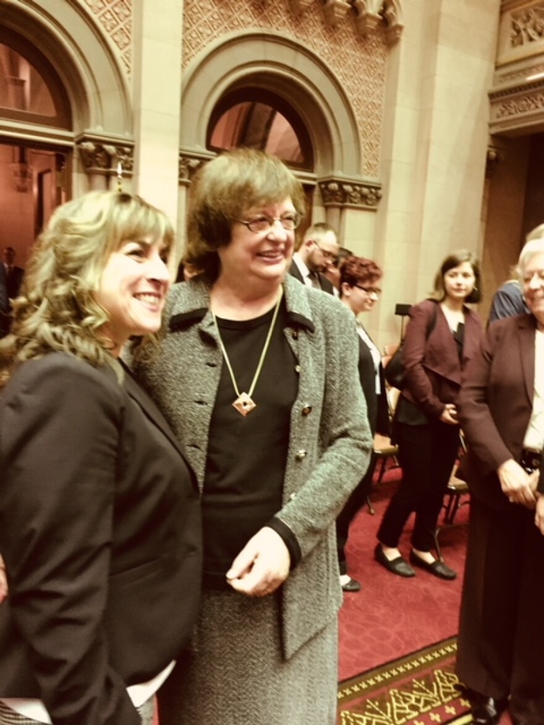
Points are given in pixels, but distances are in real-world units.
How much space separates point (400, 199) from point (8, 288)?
4235mm

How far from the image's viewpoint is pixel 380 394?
10.6 ft

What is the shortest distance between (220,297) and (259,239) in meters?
0.19

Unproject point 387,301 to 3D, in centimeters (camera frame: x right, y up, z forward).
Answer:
(132, 69, 665)

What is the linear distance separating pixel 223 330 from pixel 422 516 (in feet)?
8.60

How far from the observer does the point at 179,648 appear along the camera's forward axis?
1131 mm

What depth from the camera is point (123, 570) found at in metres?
1.04

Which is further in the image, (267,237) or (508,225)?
(508,225)

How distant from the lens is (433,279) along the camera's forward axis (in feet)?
22.1

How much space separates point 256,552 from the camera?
1.18 metres

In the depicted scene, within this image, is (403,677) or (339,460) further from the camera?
(403,677)

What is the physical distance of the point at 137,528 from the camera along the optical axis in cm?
103

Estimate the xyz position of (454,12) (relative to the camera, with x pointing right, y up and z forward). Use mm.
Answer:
(1981, 3815, 6324)

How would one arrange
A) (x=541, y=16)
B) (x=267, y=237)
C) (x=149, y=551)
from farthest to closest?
(x=541, y=16) → (x=267, y=237) → (x=149, y=551)

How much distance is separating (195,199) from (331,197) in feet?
17.2

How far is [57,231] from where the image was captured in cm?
106

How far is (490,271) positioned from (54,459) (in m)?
7.76

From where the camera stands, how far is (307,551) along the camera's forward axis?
1259 mm

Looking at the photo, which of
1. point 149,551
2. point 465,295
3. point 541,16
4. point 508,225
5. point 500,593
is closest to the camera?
point 149,551

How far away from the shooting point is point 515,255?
795cm

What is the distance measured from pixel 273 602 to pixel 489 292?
7.34 m

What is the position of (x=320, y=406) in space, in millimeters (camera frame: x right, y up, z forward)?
(111, -101, 1331)

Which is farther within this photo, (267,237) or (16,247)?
(16,247)
